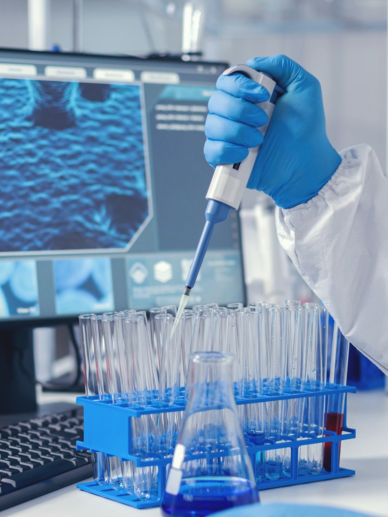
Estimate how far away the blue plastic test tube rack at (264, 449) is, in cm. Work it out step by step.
Opposite edges: (77, 444), (355, 434)
Actual span ≈ 30.5 cm
Span in the image = √((355 - 77)² + (444 - 434)²) = 278 px
Focal length ≈ 870 px
Distance from the camera = focal length × actual span / span in the image = 870 × 30.5 / 278 = 95.4 cm
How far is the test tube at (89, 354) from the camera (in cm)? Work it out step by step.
Opposite edges: (87, 313), (92, 395)
Actual span ≈ 9.3 cm
Span in the image = √((92 - 87)² + (395 - 313)²) = 82 px
Distance from the camera = focal length × actual span / span in the image = 870 × 9.3 / 82 = 98.7 cm
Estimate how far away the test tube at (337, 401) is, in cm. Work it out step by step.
Opposite edges: (339, 328), (331, 471)
Actual span ≈ 17.4 cm
Span in the image = √((339 - 331)² + (471 - 328)²) = 143 px
Distance from the camera = focal length × actual span / span in the image = 870 × 17.4 / 143 = 105.9 cm
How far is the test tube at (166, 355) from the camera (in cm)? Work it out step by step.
Opposite edges: (160, 311), (173, 402)
Actual span ≈ 10.3 cm
Span in the image = √((173 - 160)² + (402 - 311)²) = 92 px
Distance from the camera = focal length × actual span / span in the image = 870 × 10.3 / 92 = 97.4 cm
